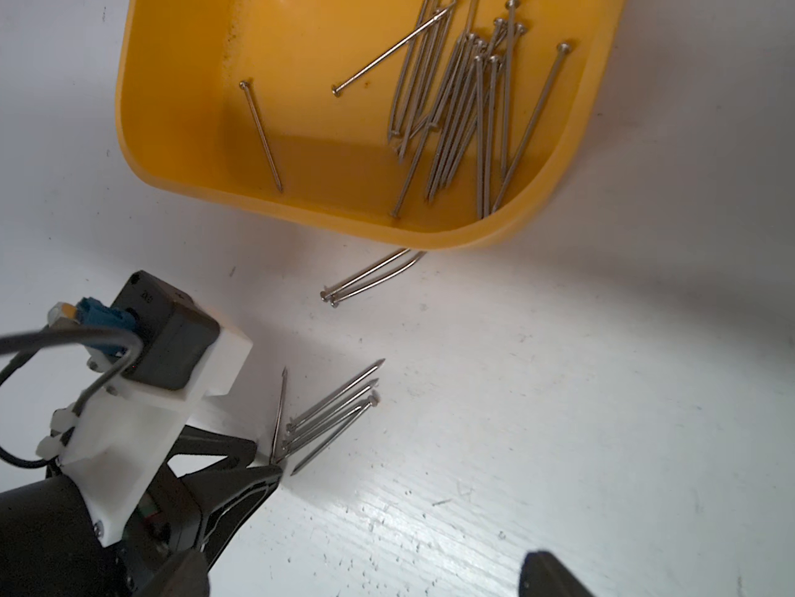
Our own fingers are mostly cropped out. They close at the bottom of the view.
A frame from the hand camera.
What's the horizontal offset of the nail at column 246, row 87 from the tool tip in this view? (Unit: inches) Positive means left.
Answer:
3.0
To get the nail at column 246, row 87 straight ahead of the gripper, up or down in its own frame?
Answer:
up
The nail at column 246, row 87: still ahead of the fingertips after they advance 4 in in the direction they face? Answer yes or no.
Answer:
yes
